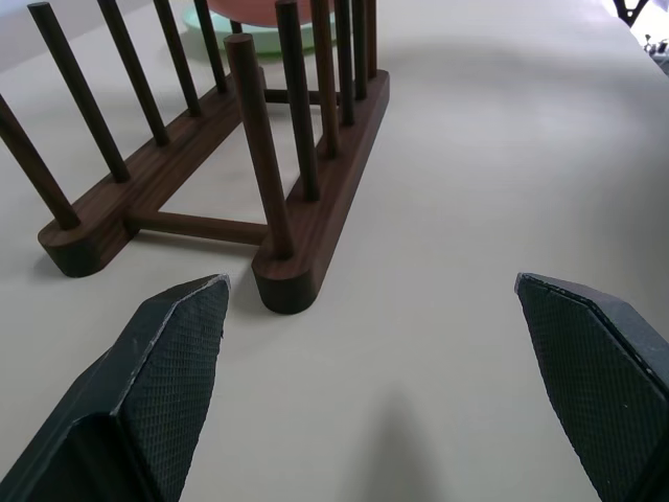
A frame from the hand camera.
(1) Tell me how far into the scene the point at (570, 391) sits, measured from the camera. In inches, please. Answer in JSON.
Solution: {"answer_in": 3.1}
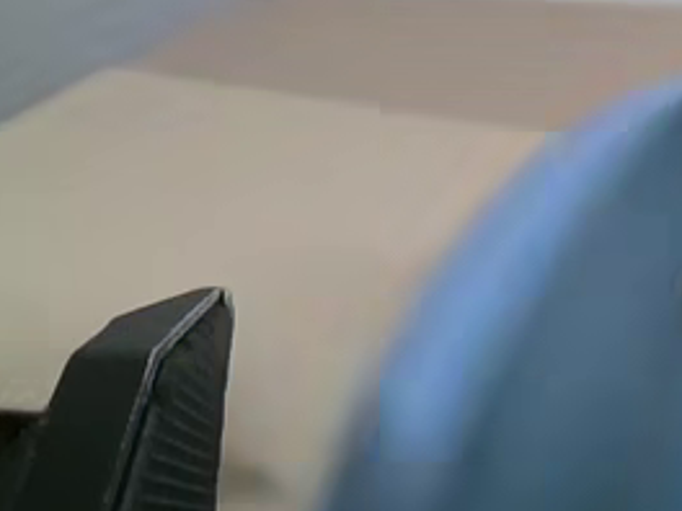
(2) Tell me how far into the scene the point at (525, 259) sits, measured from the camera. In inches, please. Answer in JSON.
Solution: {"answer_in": 4.5}
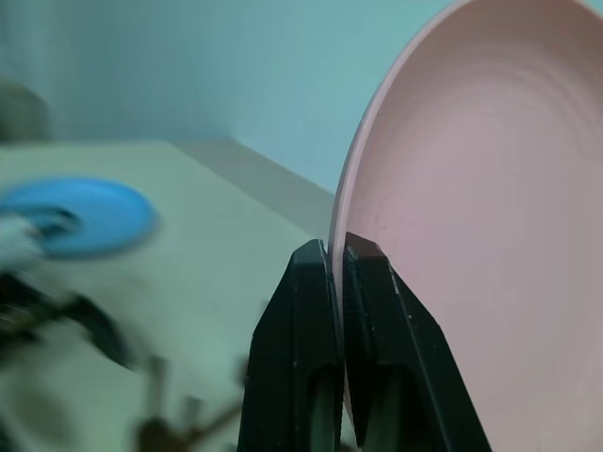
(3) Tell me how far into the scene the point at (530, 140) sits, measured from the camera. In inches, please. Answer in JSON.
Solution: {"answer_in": 5.7}
